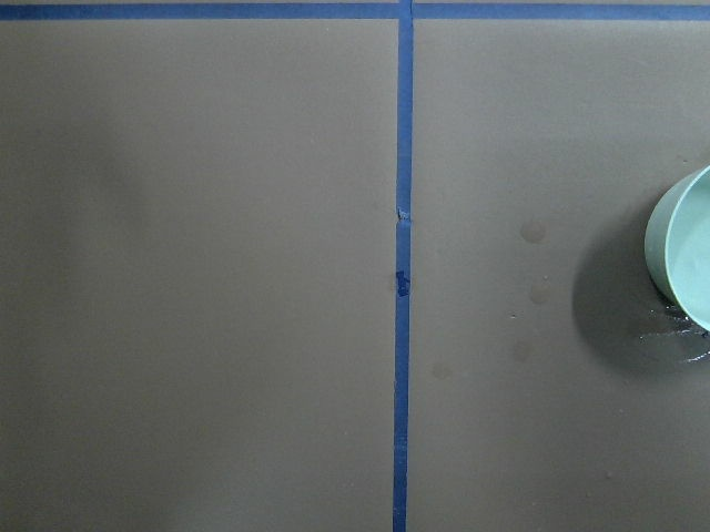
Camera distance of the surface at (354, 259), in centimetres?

I'd say 35.3 centimetres.

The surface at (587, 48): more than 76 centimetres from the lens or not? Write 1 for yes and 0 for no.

0

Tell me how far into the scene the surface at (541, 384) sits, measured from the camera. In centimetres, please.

Close to 36.2 centimetres.

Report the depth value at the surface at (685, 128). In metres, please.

Close to 0.341 metres.

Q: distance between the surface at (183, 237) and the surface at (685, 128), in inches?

About 13.5 inches apart.

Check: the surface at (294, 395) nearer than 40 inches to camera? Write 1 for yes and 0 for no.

1

